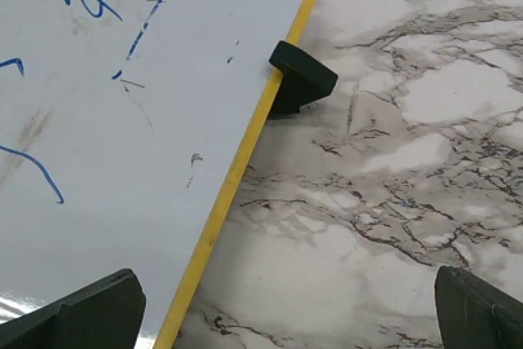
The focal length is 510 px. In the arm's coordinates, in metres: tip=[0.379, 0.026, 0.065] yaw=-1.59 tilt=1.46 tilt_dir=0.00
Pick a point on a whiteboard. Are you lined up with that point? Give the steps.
Whiteboard: at (84, 42)
Where the gripper would land, going straight down: (314, 340)
Error right in the image ≈ -0.080 m
Error up in the image ≈ 0.101 m
Image right, in the arm's axes = (cos(yaw), sin(yaw)) = (cos(-1.59), sin(-1.59)) = (-0.019, -1.000)
Image up, in the arm's axes = (-sin(yaw), cos(yaw)) = (1.000, -0.019)
Move = error right × image right + error up × image up = -0.080 × (-0.019, -1.000) + 0.101 × (1.000, -0.019) = (0.103, 0.078) m
Target = tip + move = (0.379, 0.026) + (0.103, 0.078) = (0.482, 0.104) m
Distance to move = √(0.103² + 0.078²) = 0.129 m
Lined up (within 0.02 m)? 0.129 ≥ 0.02, so no
